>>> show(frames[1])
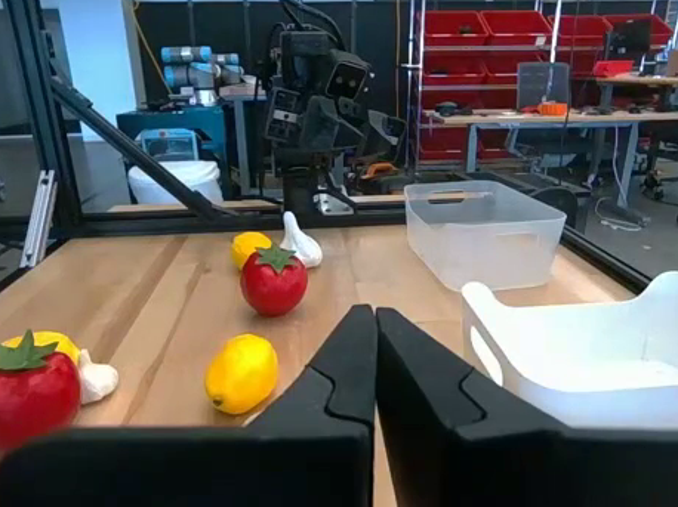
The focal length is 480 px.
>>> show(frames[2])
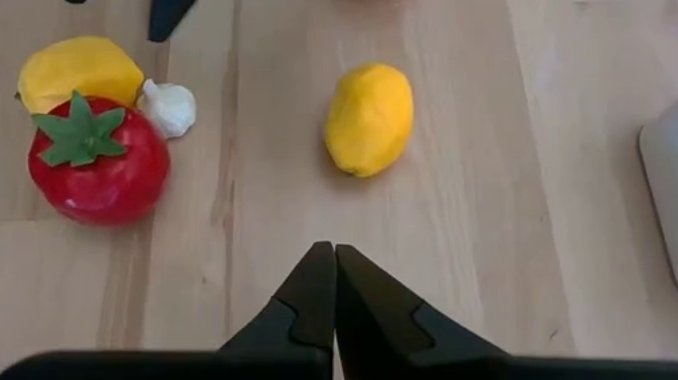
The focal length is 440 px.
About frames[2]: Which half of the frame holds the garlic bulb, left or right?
left

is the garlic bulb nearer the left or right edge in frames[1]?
left

